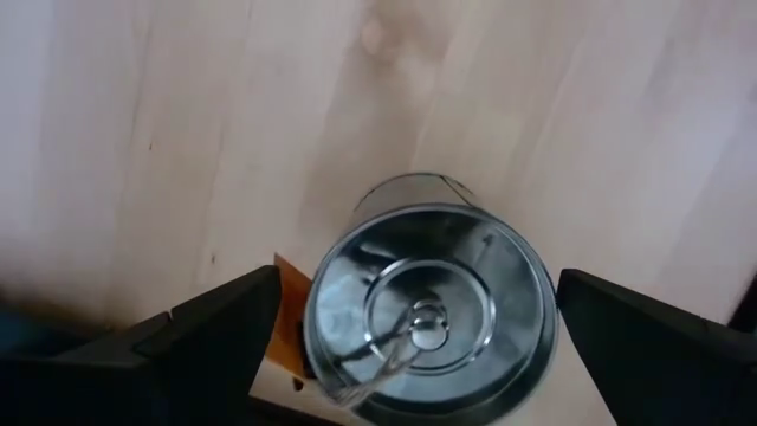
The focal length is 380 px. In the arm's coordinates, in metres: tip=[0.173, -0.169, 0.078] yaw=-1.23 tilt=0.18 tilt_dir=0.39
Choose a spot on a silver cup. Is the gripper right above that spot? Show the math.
Silver cup: at (428, 310)
Where the gripper would land: (416, 280)
Error right in the picture ≈ 0.003 m
Error up in the picture ≈ -0.009 m
Picture right, in the arm's axes = (cos(yaw), sin(yaw)) = (cos(-1.23), sin(-1.23)) = (0.334, -0.942)
Picture up, in the arm's axes = (-sin(yaw), cos(yaw)) = (0.942, 0.334)
Move = error right · picture right + error up · picture up = 0.003 · (0.334, -0.942) + (-0.009) · (0.942, 0.334) = (-0.007, -0.006) m
Goal = tip + move = (0.173, -0.169) + (-0.007, -0.006) = (0.166, -0.175) m
Length of the move = √((-0.007)² + (-0.006)²) = 0.009 m
Lined up (within 0.02 m)? 0.009 < 0.02, so yes
